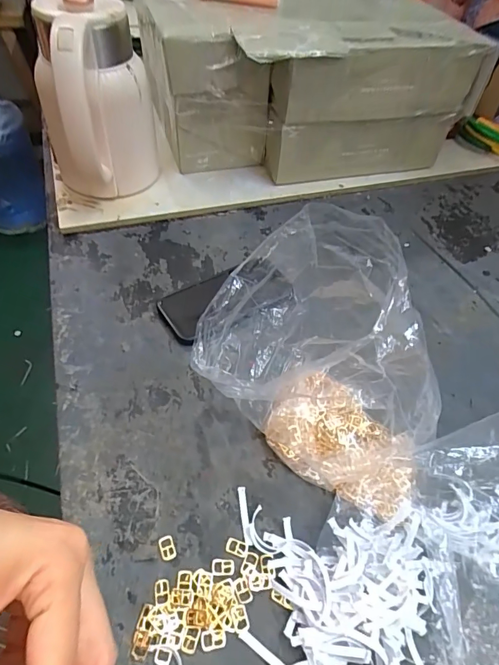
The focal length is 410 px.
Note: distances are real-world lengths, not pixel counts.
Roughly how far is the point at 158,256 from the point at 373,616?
473mm

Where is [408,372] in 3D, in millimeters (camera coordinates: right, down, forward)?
(102, 26, 265)

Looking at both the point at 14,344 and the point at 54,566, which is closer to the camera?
the point at 54,566

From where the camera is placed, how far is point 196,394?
44.2 centimetres

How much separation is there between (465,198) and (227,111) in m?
0.425

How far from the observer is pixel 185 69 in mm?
564

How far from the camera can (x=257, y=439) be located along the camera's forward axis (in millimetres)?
416

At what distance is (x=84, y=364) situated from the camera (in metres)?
0.455

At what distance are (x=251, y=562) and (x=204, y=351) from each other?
0.191 m

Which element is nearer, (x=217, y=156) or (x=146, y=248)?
(x=146, y=248)

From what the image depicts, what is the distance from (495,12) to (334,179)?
0.504m

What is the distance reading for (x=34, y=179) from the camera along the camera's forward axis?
5.105 ft

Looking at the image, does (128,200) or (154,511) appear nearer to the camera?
(154,511)

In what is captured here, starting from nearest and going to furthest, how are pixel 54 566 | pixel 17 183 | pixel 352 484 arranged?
1. pixel 54 566
2. pixel 352 484
3. pixel 17 183

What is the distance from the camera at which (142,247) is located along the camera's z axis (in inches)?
23.18

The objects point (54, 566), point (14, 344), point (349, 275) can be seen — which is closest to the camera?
point (54, 566)

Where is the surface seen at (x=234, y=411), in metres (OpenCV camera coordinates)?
(-0.016, 0.083, 0.433)

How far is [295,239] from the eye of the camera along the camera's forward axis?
301 millimetres

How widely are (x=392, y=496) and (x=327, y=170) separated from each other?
518mm

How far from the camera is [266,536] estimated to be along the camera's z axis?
0.356 metres

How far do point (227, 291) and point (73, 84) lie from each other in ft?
1.195

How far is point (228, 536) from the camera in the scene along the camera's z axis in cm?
35.7

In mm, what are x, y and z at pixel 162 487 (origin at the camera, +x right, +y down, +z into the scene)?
(-80, 143, 378)
